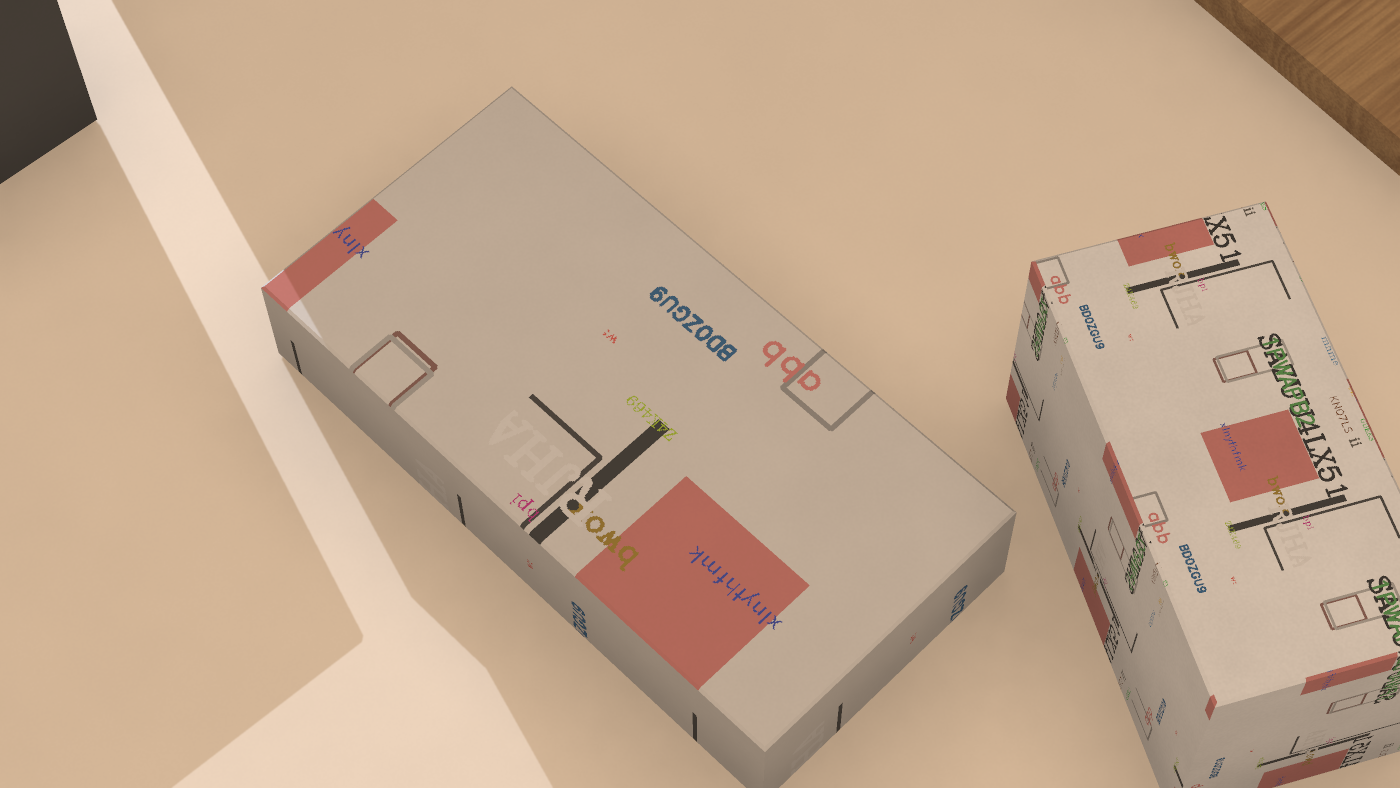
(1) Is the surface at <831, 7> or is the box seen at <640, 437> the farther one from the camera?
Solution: Of the surface at <831, 7> and the box seen at <640, 437>, the one with the larger depth is the surface at <831, 7>.
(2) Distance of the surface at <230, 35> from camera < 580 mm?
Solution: no
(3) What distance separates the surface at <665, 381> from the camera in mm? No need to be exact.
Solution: The depth of the surface at <665, 381> is 728 mm.
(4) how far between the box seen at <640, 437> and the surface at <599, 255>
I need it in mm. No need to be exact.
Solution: The box seen at <640, 437> and the surface at <599, 255> sit about 56 mm from each other.
